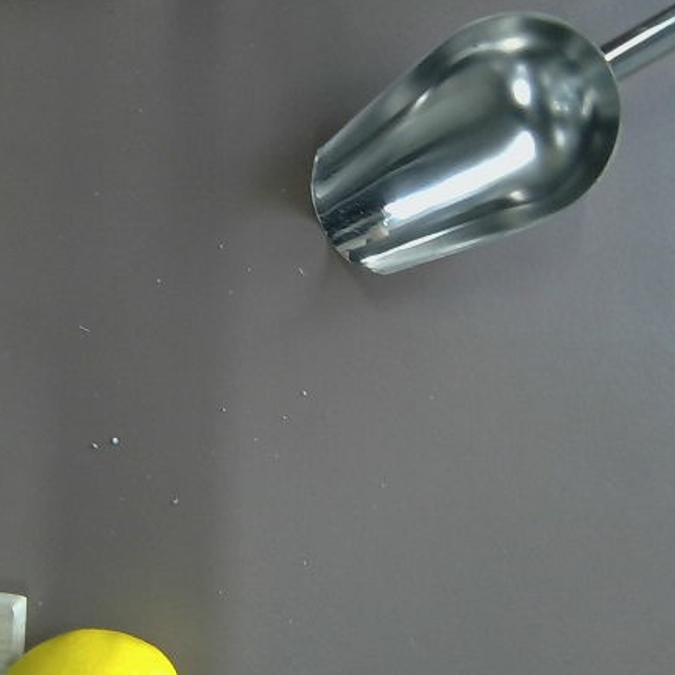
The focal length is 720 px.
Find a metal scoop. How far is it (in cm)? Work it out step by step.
Position in the image: (496, 130)
Edge pixels: (486, 19), (603, 168)
Size in pixels = sqrt((603 - 486)^2 + (168 - 19)^2) = 189 px
Physical size: about 8.8 cm
Distance from the camera = focal length * physical size / size in pixels = 720 * 8.8 / 189 = 33.5 cm
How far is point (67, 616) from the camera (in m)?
0.379
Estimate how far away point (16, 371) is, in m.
0.383
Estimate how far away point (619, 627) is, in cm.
36.6
